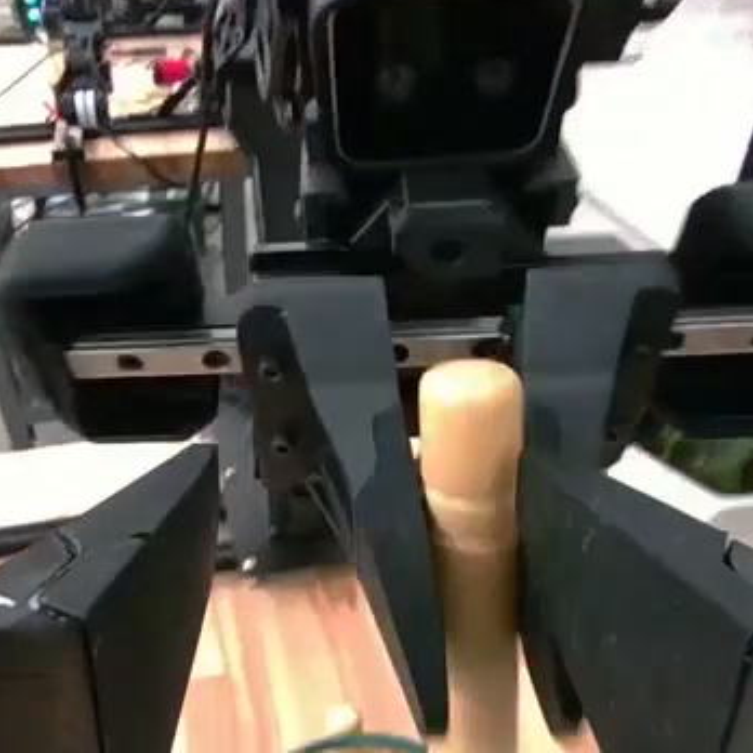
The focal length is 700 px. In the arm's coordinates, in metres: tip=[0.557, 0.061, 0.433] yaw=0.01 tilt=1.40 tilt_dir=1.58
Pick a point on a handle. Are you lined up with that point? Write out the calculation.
Handle: pixel (470, 513)
Where the gripper would land if lowered vertically: (373, 543)
Error right in the picture ≈ 0.016 m
Error up in the picture ≈ 0.001 m
Picture right, in the arm's axes = (cos(yaw), sin(yaw)) = (cos(0.01), sin(0.01)) = (1.000, 0.010)
Picture up, in the arm's axes = (-sin(yaw), cos(yaw)) = (-0.010, 1.000)
Move = error right × picture right + error up × picture up = 0.016 × (1.000, 0.010) + 0.001 × (-0.010, 1.000) = (0.016, 0.001) m
Goal = tip + move = (0.557, 0.061) + (0.016, 0.001) = (0.573, 0.062) m
Length of the move = √(0.016² + 0.001²) = 0.016 m
Lined up (within 0.02 m)? 0.016 < 0.02, so yes
